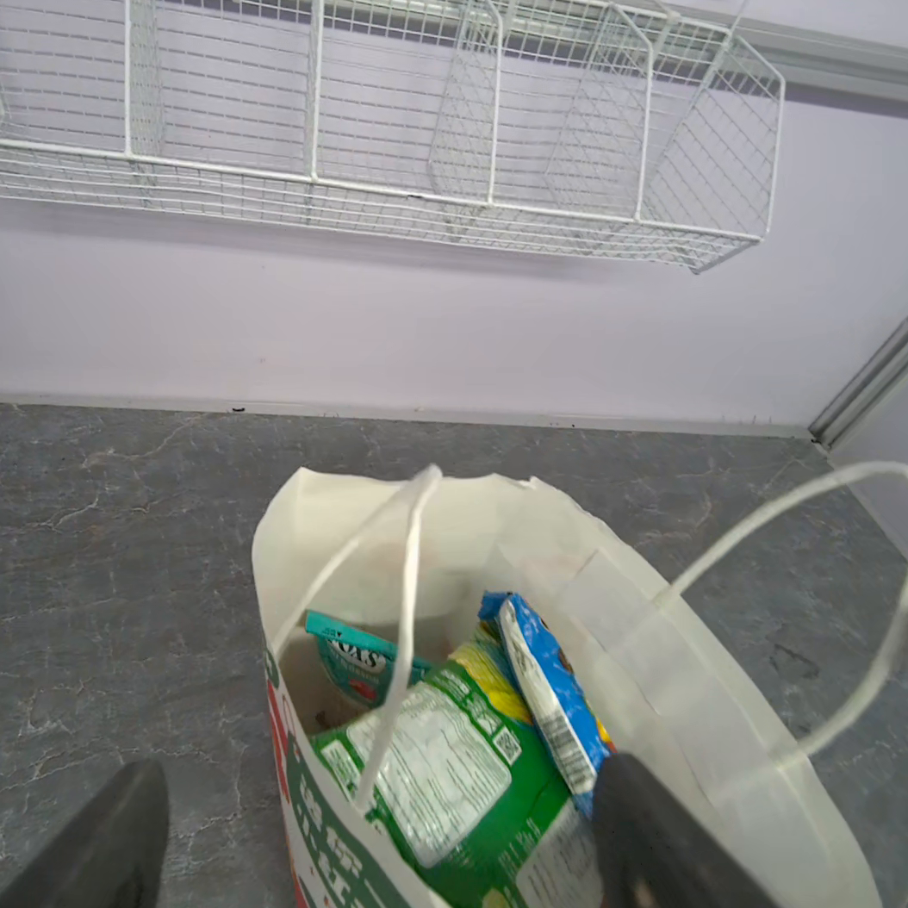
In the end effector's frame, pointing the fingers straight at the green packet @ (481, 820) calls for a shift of 4.8 cm to the right and 14.1 cm down.
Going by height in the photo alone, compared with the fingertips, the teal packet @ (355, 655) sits higher.
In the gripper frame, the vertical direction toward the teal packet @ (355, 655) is down.
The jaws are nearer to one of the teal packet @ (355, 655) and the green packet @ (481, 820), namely the green packet.
